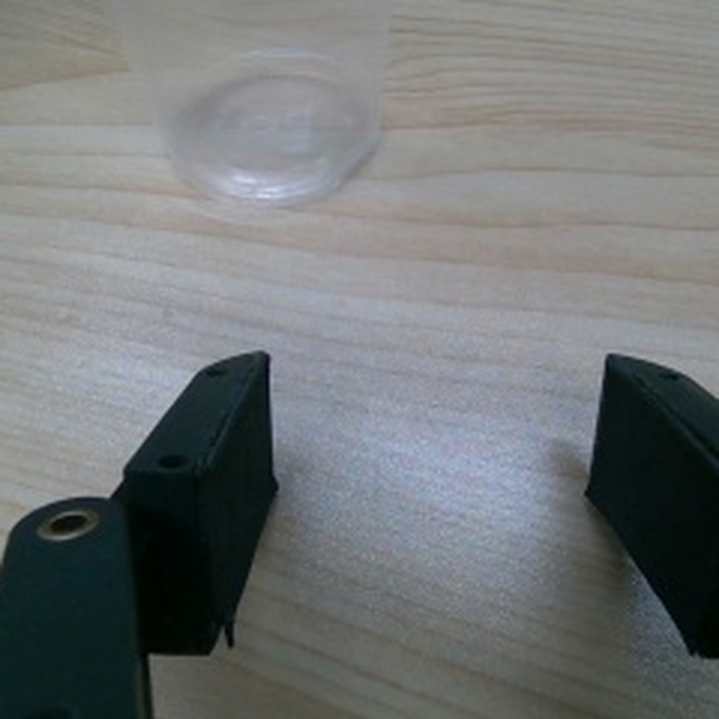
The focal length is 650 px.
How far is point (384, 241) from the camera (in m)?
0.136
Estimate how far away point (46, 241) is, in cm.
13.6
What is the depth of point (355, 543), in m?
0.104
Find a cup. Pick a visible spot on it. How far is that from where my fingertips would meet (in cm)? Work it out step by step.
Where the fingertips would meet: at (430, 397), depth ≈ 11.2 cm
Cup: at (262, 103), depth ≈ 15.9 cm
Forward = object depth - fingertip depth = 15.9 - 11.2 = 4.7 cm
Right of the fingertips ≈ -3.7 cm
Down from the fingertips ≈ -6.9 cm
Total distance = √(forward² + right² + down²) = √(4.7² + (-3.7)² + (-6.9)²) = 9.1 cm
